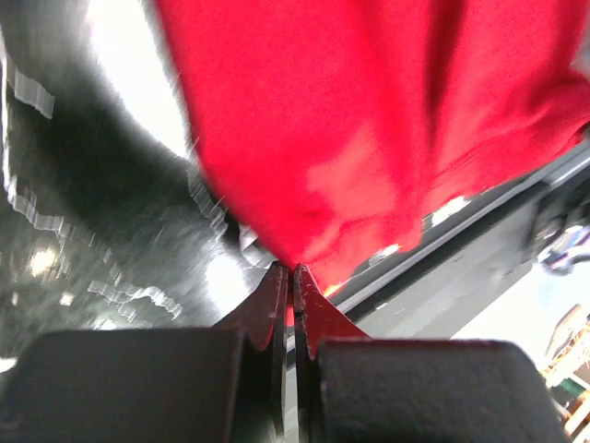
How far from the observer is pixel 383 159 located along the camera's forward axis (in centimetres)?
17.9

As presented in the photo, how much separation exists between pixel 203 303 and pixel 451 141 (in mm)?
154

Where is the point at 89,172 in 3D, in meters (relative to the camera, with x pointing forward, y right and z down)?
(0.120, -0.069, -0.018)

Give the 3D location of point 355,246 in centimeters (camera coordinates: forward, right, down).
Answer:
(19.6, 3.2, 1.2)

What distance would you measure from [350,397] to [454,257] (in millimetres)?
296

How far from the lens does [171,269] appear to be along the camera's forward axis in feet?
0.504

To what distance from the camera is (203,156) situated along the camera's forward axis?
0.453ft

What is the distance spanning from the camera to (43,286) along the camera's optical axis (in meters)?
0.127

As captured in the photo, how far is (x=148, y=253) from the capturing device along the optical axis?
145mm

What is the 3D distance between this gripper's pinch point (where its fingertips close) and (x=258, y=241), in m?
0.031

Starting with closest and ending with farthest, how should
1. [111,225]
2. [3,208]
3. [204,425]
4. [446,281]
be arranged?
[204,425], [3,208], [111,225], [446,281]

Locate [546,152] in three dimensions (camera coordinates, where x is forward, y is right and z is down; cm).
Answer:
(22.4, 15.7, -4.5)

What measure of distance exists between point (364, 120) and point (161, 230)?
0.100m

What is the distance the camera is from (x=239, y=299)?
0.184m

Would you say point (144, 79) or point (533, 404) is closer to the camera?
point (533, 404)

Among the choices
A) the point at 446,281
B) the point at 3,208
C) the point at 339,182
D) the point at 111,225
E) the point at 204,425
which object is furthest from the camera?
the point at 446,281

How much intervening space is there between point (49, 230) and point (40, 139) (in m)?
0.031

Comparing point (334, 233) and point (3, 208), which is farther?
point (334, 233)

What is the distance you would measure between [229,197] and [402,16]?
4.01 inches

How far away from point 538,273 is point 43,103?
52.2cm

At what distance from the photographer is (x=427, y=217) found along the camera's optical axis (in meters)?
0.245

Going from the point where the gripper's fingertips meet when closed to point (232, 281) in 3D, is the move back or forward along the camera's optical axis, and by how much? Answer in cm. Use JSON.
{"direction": "forward", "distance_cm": 2.7}

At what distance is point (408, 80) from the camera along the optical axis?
0.159 metres

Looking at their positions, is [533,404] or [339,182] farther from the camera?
[339,182]

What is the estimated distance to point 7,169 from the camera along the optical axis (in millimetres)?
107

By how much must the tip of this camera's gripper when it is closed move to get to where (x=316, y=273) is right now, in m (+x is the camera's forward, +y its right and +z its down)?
(0.032, 0.012, 0.005)

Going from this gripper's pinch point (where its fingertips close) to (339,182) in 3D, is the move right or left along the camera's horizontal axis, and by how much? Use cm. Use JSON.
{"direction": "right", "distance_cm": 2.3}
